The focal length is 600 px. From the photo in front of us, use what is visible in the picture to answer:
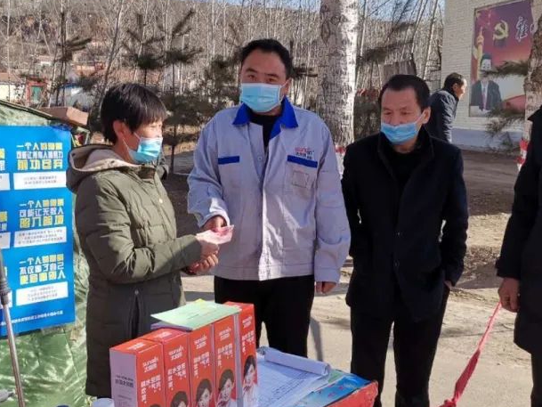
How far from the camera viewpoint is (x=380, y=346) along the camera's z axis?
2.88 metres

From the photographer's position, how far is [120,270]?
6.83 feet

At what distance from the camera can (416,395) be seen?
286 cm

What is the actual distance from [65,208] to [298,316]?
4.11 feet

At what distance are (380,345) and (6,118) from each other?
2056 millimetres

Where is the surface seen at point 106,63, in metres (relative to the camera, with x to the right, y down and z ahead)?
(-3.85, -3.27, 13.67)

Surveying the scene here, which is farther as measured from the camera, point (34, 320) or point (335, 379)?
point (34, 320)

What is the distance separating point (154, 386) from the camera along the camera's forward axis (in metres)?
1.58

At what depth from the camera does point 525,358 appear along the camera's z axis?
14.6 feet

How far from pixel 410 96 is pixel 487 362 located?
253cm

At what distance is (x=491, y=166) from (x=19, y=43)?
18156 millimetres

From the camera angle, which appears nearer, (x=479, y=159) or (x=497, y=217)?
(x=497, y=217)

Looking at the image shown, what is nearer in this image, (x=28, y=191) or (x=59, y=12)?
(x=28, y=191)

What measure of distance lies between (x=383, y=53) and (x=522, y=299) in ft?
30.7

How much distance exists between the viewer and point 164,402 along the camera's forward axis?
162 centimetres

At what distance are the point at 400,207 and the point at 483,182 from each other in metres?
11.6

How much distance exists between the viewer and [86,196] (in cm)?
212

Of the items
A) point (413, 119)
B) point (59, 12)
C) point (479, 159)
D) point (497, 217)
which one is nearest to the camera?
point (413, 119)

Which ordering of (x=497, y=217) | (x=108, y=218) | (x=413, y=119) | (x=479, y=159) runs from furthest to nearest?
1. (x=479, y=159)
2. (x=497, y=217)
3. (x=413, y=119)
4. (x=108, y=218)

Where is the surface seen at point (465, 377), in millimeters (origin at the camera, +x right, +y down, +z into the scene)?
(877, 783, 2760)

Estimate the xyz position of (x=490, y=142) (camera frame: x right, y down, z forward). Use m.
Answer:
(7.54, -2.09, 20.90)

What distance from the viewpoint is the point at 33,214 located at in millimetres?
2744

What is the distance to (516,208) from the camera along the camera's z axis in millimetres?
2742
